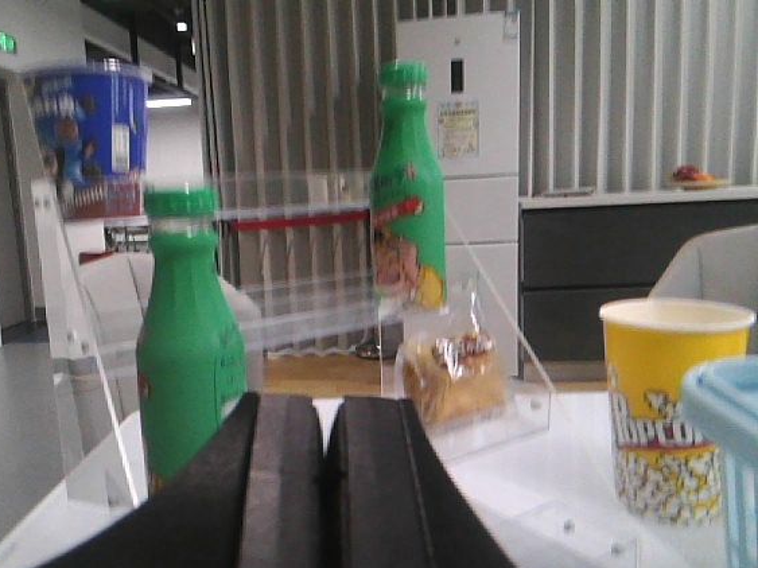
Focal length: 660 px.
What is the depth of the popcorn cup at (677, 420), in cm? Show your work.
Real span ≈ 20.0 cm
Edge pixels: (677, 299), (677, 524)
Span in pixels = 524 - 299 = 225 px
Distance from the camera = focal length · real span / span in pixels = 660 · 20.0 / 225 = 58.7 cm
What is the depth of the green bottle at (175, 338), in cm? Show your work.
Real span ≈ 5.9 cm
Edge pixels: (138, 341), (240, 334)
Span in pixels = √((240 - 138)² + (341 - 334)²) = 102 px
Distance from the camera = focal length · real span / span in pixels = 660 · 5.9 / 102 = 38.2 cm
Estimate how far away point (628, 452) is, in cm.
58.4
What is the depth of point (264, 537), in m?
0.08
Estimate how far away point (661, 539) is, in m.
0.55
